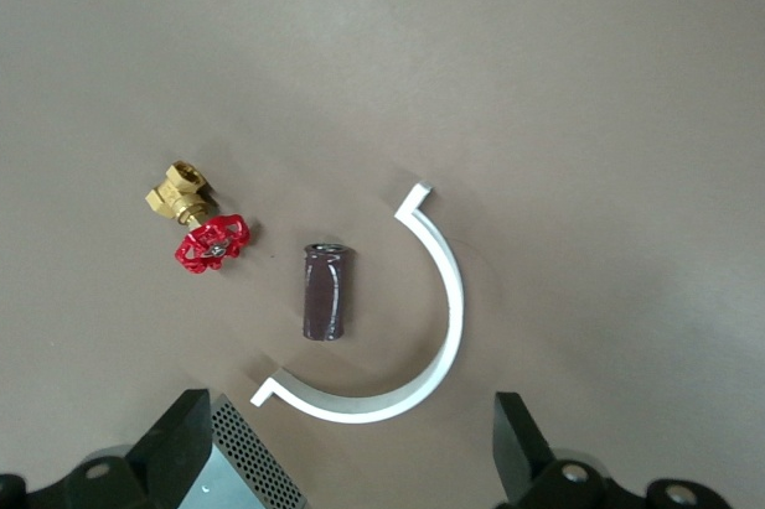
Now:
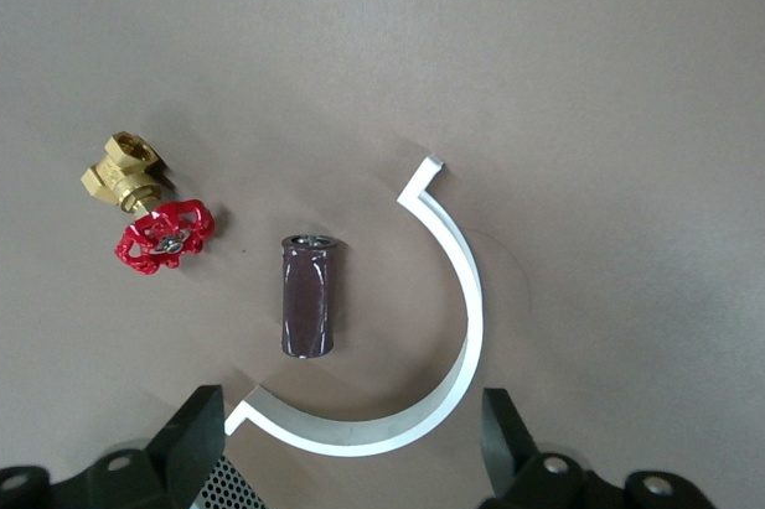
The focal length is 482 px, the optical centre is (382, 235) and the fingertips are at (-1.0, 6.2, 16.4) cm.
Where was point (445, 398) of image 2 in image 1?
[432, 375]
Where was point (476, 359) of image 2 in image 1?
[457, 345]
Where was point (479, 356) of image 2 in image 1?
[459, 343]
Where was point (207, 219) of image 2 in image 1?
[245, 230]
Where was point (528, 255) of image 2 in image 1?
[499, 261]
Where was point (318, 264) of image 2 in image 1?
[332, 266]
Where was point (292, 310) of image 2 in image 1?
[312, 303]
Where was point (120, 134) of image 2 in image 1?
[178, 162]
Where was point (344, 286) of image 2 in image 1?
[352, 285]
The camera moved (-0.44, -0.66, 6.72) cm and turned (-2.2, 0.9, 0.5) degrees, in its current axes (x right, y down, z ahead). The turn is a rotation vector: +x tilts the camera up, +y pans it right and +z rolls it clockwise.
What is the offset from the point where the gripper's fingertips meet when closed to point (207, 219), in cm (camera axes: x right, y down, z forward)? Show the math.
Same point in image 1: (245, 230)
Lens distortion: small
Without the rotation = (245, 230) rotated by (2.2, -0.9, -0.5) degrees = (237, 213)
Parallax in x = 237 − 207 = 30 px
Pixels from centre = 237 − 382 = -145 px
Depth = (focal length × move right − pixels from centre × move ahead) / parallax = (482 × (-0.44) − (-145) × 6.72) / 30 = (-212.08 − (-974.4)) / 30 = 762.32 / 30 = 25.4 cm
Right of the camera = (x − centre x) × depth / focal length = (207 − 382) × 25.4 / 482 = -9.2 cm
Down from the camera = (y − centre y) × depth / focal length = (219 − 235) × 25.4 / 482 = -0.8 cm
From the fingertips = (right, down, depth) − fingertips = (-9.2, -0.8, 25.4) − (-1.0, 6.2, 16.4) = (-8.2, -7.0, 9.0) cm
Between the fingers? no
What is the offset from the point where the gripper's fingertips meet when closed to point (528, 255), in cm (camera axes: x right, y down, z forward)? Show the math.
Same point in image 1: (499, 261)
Lens distortion: small
Without the rotation = (499, 261) rotated by (2.2, -0.9, -0.5) degrees = (491, 241)
Parallax in x = 491 − 528 = -37 px
Pixels from centre = 491 − 382 = 109 px
Depth = (focal length × move right − pixels from centre × move ahead) / parallax = (482 × (-0.44) − 109 × 6.72) / (-37) = (-212.08 − 732.48) / (-37) = -944.56 / (-37) = 25.5 cm
Right of the camera = (x − centre x) × depth / focal length = (528 − 382) × 25.5 / 482 = 7.7 cm
Down from the camera = (y − centre y) × depth / focal length = (255 − 235) × 25.5 / 482 = 1.1 cm
From the fingertips = (right, down, depth) − fingertips = (7.7, 1.1, 25.5) − (-1.0, 6.2, 16.4) = (8.7, -5.1, 9.1) cm
Between the fingers? no
